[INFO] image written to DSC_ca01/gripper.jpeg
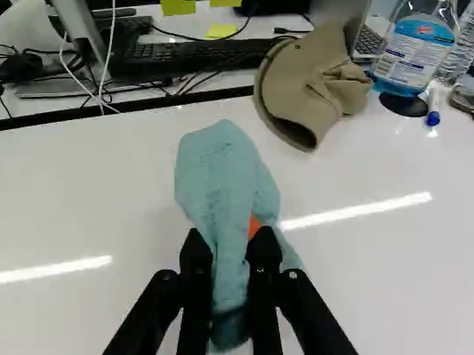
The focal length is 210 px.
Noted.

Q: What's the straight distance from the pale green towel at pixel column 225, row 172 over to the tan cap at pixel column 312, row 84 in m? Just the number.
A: 0.339
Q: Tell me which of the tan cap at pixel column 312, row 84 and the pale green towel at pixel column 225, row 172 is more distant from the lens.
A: tan cap
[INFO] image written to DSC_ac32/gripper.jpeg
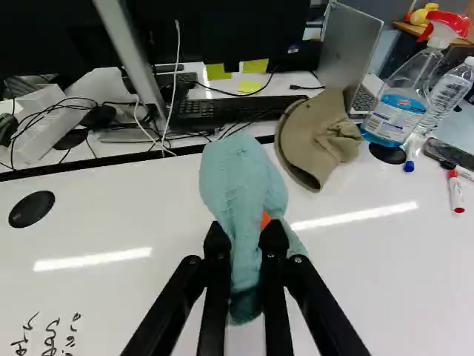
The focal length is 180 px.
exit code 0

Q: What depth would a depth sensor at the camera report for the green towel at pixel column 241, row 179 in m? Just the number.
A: 0.123
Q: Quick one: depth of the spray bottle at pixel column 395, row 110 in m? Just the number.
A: 0.394
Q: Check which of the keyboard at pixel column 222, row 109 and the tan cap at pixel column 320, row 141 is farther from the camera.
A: keyboard
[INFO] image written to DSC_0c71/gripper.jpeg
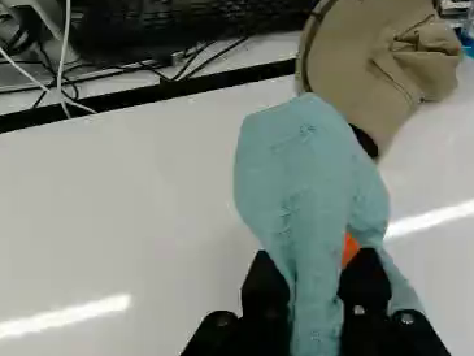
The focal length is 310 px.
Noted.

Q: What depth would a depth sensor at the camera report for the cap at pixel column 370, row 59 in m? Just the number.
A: 0.361
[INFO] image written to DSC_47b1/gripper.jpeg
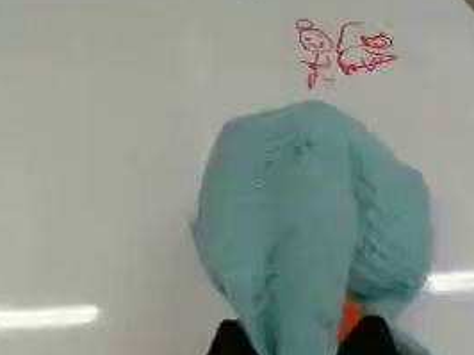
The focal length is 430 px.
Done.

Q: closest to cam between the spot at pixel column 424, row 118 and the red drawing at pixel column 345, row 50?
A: spot at pixel column 424, row 118
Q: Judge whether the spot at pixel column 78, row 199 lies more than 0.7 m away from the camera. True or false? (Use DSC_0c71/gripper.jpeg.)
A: false
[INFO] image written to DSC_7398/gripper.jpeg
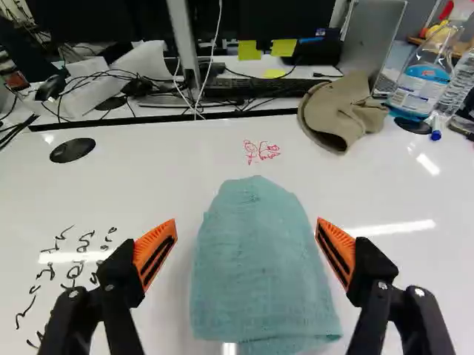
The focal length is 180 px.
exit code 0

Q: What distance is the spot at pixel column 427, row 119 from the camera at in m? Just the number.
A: 0.463
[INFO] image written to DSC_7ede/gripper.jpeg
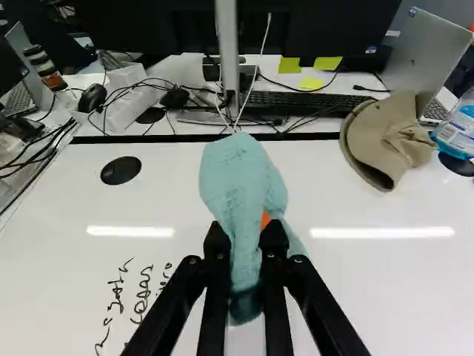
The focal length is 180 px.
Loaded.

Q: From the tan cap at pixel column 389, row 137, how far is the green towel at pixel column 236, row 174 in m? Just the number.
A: 0.485
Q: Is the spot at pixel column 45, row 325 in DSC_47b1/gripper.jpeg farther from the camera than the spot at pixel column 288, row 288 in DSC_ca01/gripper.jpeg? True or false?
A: true
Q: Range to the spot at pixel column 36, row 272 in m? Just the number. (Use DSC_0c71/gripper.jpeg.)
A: 0.311
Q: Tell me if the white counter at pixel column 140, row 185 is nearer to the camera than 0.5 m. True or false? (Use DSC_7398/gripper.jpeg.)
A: true
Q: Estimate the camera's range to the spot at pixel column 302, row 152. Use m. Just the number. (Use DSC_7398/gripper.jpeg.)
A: 0.378
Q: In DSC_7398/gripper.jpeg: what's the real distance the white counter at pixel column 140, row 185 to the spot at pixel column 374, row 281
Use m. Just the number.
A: 0.336
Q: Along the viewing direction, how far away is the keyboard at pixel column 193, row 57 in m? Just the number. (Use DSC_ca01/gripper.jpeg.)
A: 0.441
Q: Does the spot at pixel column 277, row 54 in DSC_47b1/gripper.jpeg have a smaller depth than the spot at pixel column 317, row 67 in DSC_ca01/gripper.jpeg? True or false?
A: true
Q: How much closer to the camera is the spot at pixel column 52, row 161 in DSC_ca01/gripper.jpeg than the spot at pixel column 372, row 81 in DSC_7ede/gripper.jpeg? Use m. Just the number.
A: 0.366
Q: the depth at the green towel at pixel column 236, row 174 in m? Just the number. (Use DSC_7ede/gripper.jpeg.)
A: 0.126
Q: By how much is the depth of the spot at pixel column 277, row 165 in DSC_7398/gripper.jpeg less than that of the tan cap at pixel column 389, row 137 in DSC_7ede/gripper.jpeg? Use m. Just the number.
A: 0.079
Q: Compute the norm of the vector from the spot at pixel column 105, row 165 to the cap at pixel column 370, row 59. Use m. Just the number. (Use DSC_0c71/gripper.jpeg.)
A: 0.329
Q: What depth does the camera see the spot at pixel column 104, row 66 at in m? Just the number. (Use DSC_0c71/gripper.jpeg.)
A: 0.463
